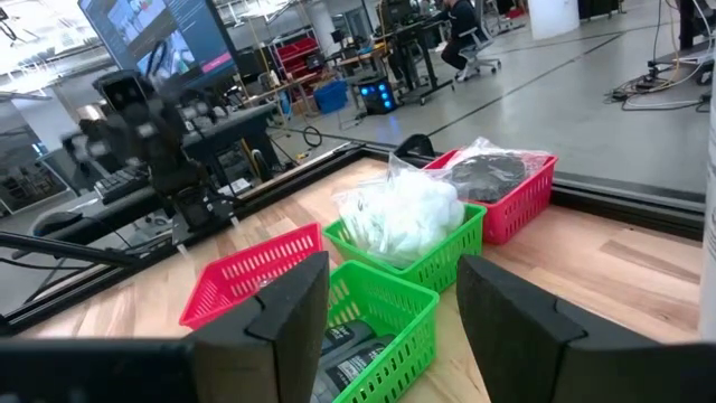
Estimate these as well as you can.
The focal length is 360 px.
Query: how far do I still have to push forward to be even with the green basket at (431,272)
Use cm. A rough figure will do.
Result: Approx. 18 cm.
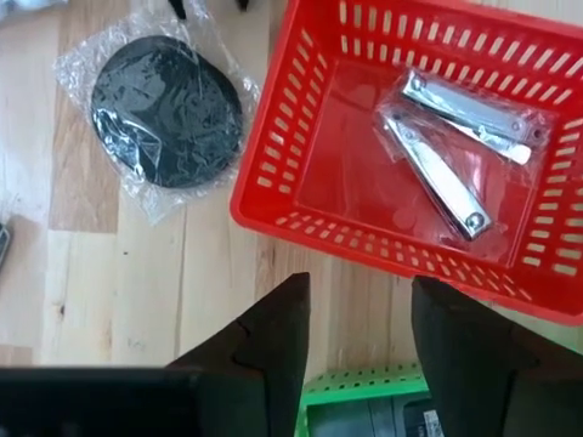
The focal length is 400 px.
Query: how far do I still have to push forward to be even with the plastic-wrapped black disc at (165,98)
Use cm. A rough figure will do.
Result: Approx. 14 cm.
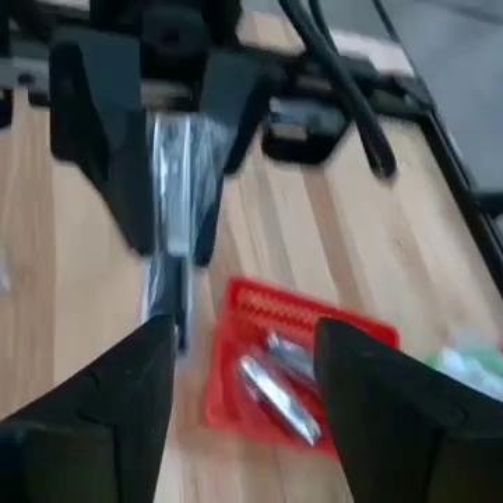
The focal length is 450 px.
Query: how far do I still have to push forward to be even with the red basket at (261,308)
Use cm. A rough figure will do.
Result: Approx. 23 cm.
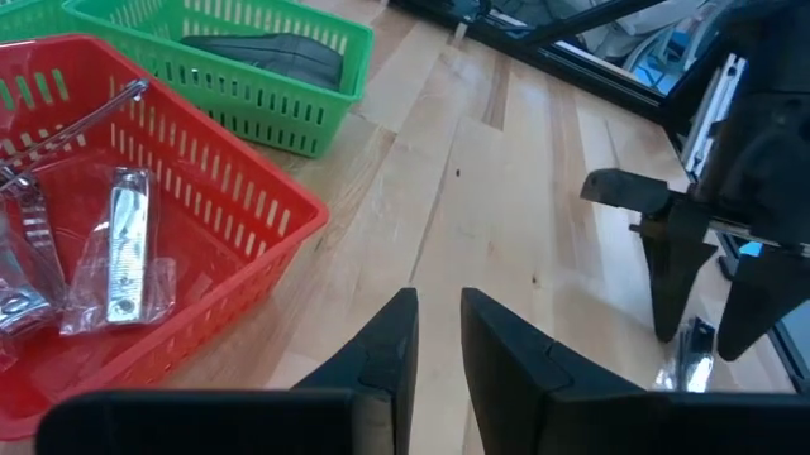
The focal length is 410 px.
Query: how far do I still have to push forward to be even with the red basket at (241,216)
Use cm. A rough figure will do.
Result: Approx. 8 cm.
